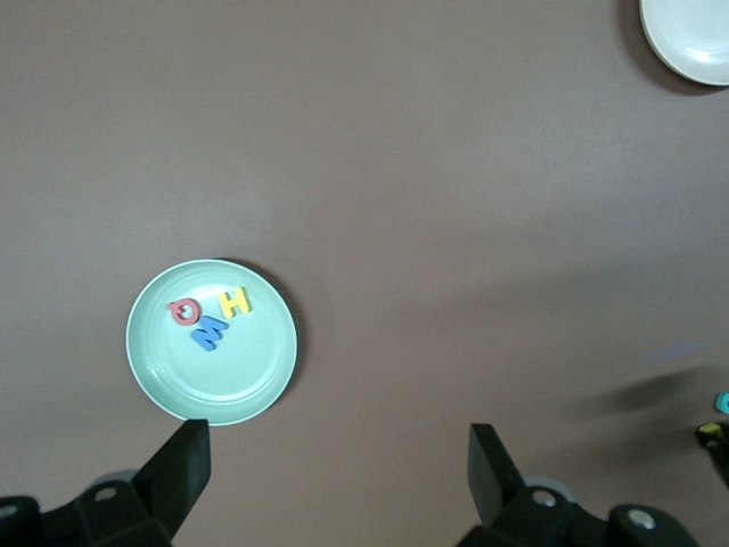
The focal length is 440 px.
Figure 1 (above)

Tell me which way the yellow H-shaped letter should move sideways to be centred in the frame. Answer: right
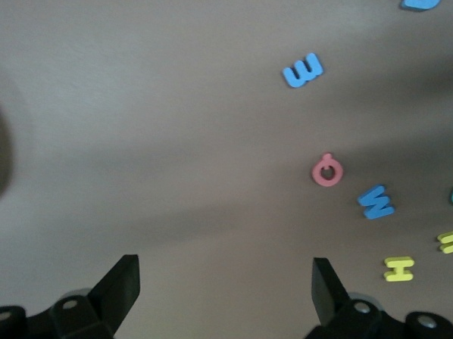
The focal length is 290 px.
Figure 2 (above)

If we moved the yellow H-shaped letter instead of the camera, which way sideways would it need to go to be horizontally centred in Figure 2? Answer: left
